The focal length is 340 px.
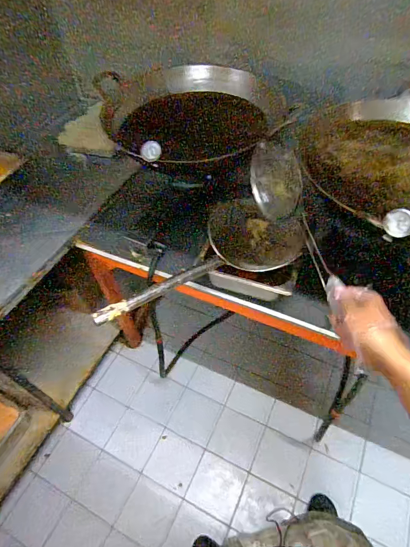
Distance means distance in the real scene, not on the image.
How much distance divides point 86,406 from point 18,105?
1.242 m

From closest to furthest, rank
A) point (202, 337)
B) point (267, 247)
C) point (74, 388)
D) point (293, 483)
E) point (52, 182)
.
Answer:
point (267, 247)
point (52, 182)
point (293, 483)
point (74, 388)
point (202, 337)

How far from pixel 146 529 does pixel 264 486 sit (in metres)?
0.483

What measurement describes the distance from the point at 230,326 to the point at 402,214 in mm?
1089

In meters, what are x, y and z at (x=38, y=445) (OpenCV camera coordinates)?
(-0.685, 0.710, 1.380)

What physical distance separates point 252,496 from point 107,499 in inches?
22.43

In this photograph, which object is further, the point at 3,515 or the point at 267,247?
the point at 3,515

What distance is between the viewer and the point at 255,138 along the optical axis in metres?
0.985

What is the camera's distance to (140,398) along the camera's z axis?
1556 mm

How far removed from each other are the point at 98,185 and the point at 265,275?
71.5 cm

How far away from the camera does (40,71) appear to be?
1.106 metres

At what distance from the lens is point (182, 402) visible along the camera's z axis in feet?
5.099

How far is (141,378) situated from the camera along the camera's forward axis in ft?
5.294

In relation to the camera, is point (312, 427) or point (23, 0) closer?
point (23, 0)

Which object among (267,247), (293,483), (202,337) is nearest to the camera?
(267,247)

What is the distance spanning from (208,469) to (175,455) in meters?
0.151

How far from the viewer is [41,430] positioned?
4.537 feet

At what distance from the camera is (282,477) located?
1369 millimetres

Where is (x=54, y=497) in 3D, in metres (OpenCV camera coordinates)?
(-0.582, 0.867, 1.297)

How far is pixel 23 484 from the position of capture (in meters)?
1.299

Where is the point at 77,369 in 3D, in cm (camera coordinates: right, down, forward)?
(-56.4, 42.3, 148.4)

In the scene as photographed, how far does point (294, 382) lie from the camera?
1.524 metres
